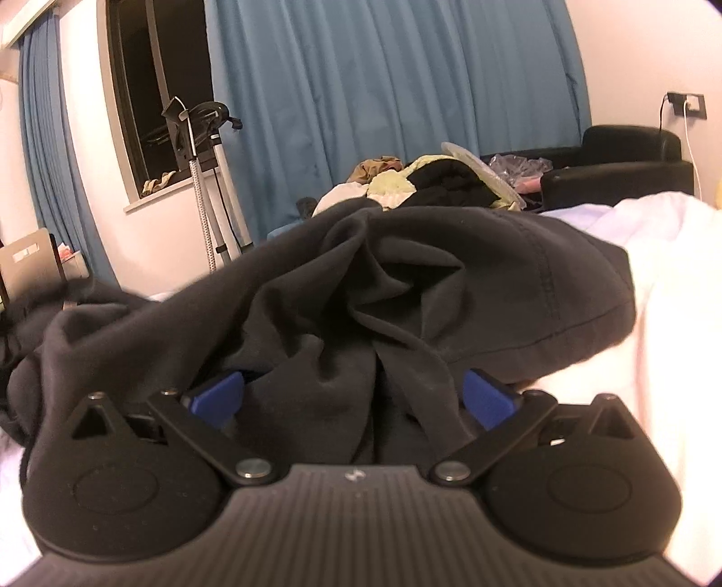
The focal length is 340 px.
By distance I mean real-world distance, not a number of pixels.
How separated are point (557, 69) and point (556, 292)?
5.340 ft

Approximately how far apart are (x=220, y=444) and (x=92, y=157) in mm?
1981

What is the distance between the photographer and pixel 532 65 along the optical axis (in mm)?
1131

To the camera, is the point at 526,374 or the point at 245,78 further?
the point at 245,78

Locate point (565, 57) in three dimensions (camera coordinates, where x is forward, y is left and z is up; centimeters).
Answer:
(109.1, -100.3, 113.0)

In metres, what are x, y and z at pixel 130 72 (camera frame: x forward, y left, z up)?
(1.191, 1.209, 1.168)

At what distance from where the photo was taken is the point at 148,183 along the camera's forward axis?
1.451 m

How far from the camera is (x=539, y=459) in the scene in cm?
5.5

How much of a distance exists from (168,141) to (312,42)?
869 mm

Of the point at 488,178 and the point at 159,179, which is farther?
the point at 159,179

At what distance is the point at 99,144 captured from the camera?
4.105ft

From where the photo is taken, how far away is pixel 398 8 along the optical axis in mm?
1035

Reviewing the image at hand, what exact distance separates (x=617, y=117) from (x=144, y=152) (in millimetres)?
2327

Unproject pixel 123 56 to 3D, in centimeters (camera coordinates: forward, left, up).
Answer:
(114.0, 126.3, 127.3)

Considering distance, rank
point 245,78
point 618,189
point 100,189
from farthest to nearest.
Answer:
point 100,189, point 245,78, point 618,189

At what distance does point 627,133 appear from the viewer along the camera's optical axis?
0.896 meters

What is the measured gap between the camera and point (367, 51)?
113.8 centimetres

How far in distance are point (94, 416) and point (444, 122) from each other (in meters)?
1.487

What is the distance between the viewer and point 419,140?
131.4 centimetres

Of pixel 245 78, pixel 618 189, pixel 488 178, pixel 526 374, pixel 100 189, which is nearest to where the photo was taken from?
pixel 526 374

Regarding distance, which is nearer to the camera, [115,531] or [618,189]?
[115,531]

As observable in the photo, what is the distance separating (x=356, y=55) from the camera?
3.761 feet

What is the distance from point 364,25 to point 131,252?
1.593m
